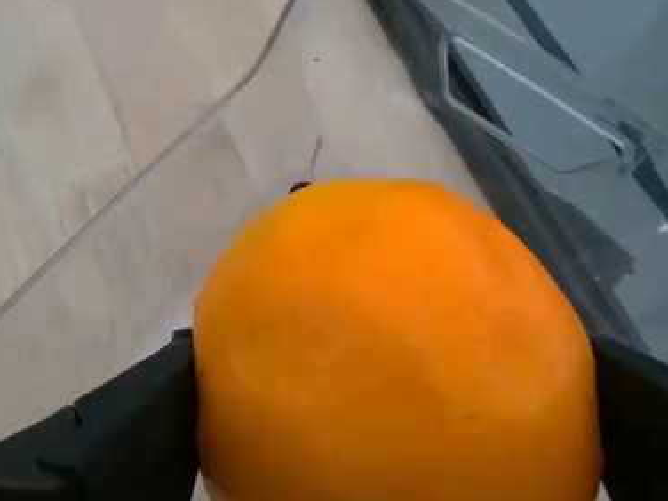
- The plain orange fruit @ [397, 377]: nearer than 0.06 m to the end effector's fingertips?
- yes
